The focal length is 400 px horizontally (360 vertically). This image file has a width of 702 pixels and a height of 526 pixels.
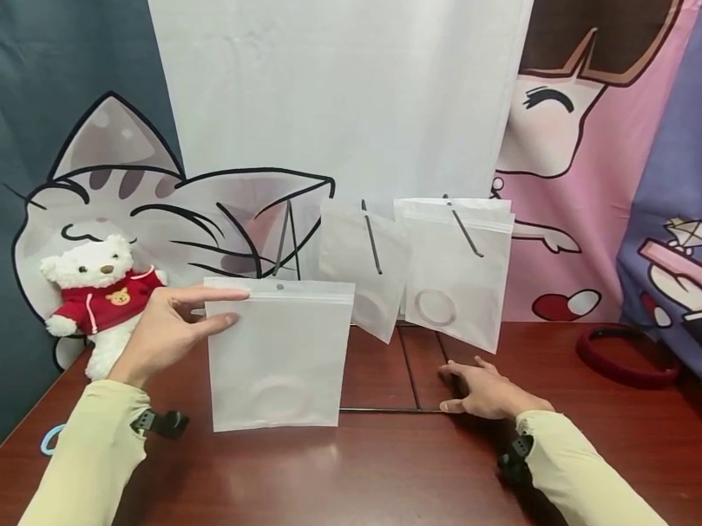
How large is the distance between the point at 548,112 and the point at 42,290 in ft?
2.726

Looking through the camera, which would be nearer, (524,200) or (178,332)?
(178,332)

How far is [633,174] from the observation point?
0.635m

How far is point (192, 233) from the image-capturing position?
697 mm

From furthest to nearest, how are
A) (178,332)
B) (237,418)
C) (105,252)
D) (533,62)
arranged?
(105,252)
(533,62)
(237,418)
(178,332)

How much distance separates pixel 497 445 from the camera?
0.549 metres

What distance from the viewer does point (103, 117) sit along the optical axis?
0.595 metres

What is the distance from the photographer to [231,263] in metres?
0.720

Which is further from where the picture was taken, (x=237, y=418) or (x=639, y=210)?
(x=639, y=210)

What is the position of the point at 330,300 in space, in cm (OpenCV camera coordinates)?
(-2.3, 4.5, 43.4)

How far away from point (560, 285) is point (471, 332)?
241 millimetres

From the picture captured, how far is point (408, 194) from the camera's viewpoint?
64.3cm

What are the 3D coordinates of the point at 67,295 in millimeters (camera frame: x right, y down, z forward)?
(-480, 61, 646)

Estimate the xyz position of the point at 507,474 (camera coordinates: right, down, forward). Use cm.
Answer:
(18.2, 27.6, 48.8)

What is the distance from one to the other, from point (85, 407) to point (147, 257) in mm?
457

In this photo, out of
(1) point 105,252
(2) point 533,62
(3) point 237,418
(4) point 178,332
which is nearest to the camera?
(4) point 178,332

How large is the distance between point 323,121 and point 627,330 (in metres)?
0.666

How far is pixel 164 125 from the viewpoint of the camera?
60.3cm

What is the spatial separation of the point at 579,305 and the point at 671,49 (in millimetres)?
446

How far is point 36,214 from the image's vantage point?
1.968 feet

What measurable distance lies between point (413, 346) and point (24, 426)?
608 millimetres

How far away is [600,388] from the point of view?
63.6cm

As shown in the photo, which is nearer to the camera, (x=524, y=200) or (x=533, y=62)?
(x=533, y=62)
